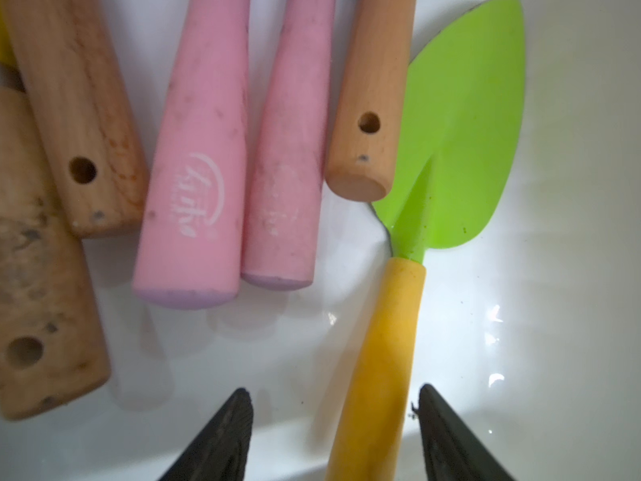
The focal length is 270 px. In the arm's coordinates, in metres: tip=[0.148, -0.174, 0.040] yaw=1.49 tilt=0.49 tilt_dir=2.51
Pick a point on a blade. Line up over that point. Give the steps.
Blade: at (464, 125)
Where the gripper would land: (319, 362)
Error right in the picture ≈ 0.063 m
Error up in the picture ≈ 0.099 m
Picture right, in the arm's axes = (cos(yaw), sin(yaw)) = (cos(1.49), sin(1.49)) = (0.081, 0.997)
Picture up, in the arm's axes = (-sin(yaw), cos(yaw)) = (-0.997, 0.081)
Move = error right · picture right + error up · picture up = 0.063 · (0.081, 0.997) + 0.099 · (-0.997, 0.081) = (-0.094, 0.071) m
Target = tip + move = (0.148, -0.174) + (-0.094, 0.071) = (0.054, -0.103) m
Distance to move = √((-0.094)² + 0.071²) = 0.118 m
Lined up before moving (within 0.02 m)? 0.118 ≥ 0.02, so no
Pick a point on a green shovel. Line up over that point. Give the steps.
Green shovel: at (426, 217)
Where the gripper would land: (319, 362)
Error right in the picture ≈ 0.046 m
Error up in the picture ≈ 0.061 m
Picture right, in the arm's axes = (cos(yaw), sin(yaw)) = (cos(1.49), sin(1.49)) = (0.081, 0.997)
Picture up, in the arm's axes = (-sin(yaw), cos(yaw)) = (-0.997, 0.081)
Move = error right · picture right + error up · picture up = 0.046 · (0.081, 0.997) + 0.061 · (-0.997, 0.081) = (-0.057, 0.051) m
Target = tip + move = (0.148, -0.174) + (-0.057, 0.051) = (0.091, -0.123) m
Distance to move = √((-0.057)² + 0.051²) = 0.076 m
Lined up before moving (within 0.02 m)? 0.076 ≥ 0.02, so no
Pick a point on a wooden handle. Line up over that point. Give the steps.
Wooden handle: at (368, 105)
Where the gripper would land: (319, 362)
Error right in the picture ≈ 0.008 m
Error up in the picture ≈ 0.092 m
Picture right, in the arm's axes = (cos(yaw), sin(yaw)) = (cos(1.49), sin(1.49)) = (0.081, 0.997)
Picture up, in the arm's axes = (-sin(yaw), cos(yaw)) = (-0.997, 0.081)
Move = error right · picture right + error up · picture up = 0.008 · (0.081, 0.997) + 0.092 · (-0.997, 0.081) = (-0.091, 0.015) m
Target = tip + move = (0.148, -0.174) + (-0.091, 0.015) = (0.057, -0.159) m
Distance to move = √((-0.091)² + 0.015²) = 0.092 m
Lined up before moving (within 0.02 m)? 0.092 ≥ 0.02, so no
